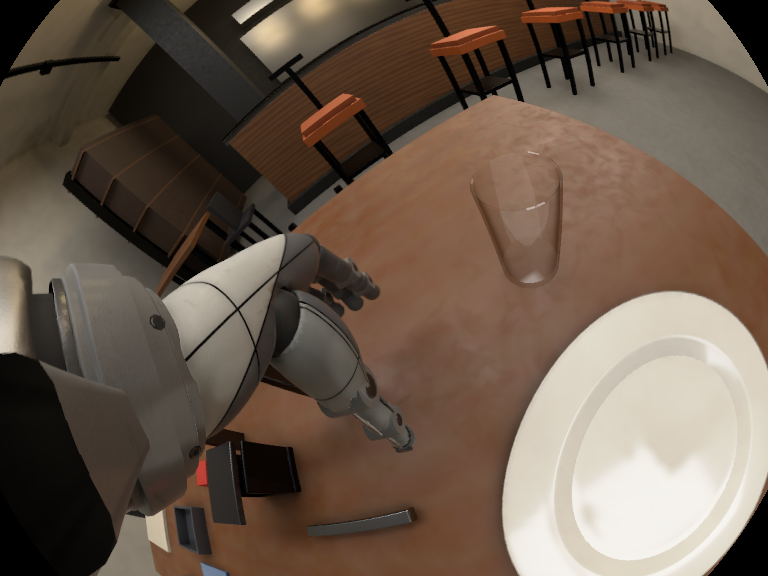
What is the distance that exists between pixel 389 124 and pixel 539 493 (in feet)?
9.192

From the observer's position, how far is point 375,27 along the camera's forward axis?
1636 millimetres

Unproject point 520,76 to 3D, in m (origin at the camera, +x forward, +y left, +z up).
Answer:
(1.930, -1.504, 2.331)

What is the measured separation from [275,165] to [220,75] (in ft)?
5.353

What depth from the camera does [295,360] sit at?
0.082m

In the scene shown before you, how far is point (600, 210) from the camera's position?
0.696ft

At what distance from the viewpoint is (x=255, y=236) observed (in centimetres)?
304.1

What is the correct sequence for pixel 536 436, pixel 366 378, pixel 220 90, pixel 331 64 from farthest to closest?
pixel 220 90, pixel 331 64, pixel 536 436, pixel 366 378

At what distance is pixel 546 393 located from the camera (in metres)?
0.161

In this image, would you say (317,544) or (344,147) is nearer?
(317,544)

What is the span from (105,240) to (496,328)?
15.838ft

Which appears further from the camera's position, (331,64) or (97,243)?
(97,243)

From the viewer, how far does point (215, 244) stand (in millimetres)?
2702

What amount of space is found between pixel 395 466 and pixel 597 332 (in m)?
0.212

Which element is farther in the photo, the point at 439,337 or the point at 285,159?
the point at 285,159

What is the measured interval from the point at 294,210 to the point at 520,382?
2753mm

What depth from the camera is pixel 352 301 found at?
221 millimetres

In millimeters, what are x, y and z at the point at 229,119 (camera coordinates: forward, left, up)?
(3996, 3231, 3524)

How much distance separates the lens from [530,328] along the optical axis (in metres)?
0.207

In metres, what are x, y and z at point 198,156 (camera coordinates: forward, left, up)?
(3.159, 3.054, 2.165)

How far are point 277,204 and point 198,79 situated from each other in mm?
2097

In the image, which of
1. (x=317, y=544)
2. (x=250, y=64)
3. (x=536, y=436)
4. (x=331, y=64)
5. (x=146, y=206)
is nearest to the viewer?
(x=536, y=436)

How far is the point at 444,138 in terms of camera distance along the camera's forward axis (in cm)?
44.0
